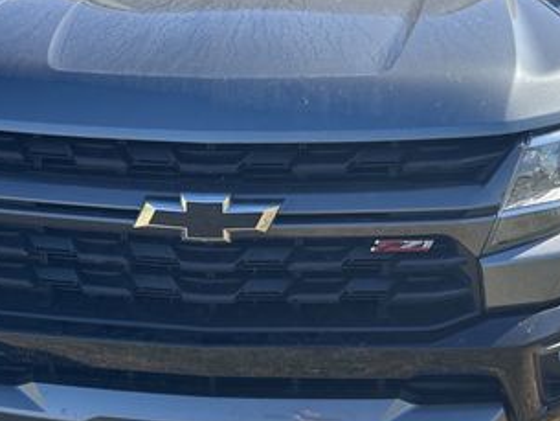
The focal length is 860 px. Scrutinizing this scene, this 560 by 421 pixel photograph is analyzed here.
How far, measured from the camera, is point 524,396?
180 centimetres

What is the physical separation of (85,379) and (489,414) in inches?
33.4

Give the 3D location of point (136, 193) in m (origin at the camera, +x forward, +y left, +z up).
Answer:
(1.74, 0.29, 0.03)

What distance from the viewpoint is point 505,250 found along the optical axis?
1752 mm

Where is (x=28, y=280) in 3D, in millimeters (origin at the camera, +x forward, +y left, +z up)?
(1841, 542, -150)

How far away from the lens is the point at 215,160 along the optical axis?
1728 millimetres

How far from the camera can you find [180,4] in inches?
94.7

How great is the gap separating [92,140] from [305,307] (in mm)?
557

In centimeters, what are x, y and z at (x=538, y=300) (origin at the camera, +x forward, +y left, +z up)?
(178, -53, -18)

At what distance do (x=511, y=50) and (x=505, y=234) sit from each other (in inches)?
18.4

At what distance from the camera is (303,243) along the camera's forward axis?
5.71ft

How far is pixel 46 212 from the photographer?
5.85ft

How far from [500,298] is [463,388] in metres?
0.20

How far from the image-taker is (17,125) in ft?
5.85

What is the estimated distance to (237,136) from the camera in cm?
169

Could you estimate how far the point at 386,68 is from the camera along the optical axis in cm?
183

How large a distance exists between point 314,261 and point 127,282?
1.31 feet

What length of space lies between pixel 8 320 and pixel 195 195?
496 millimetres

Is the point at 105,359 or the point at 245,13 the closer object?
the point at 105,359

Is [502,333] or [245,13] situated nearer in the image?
[502,333]

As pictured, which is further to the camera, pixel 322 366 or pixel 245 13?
pixel 245 13
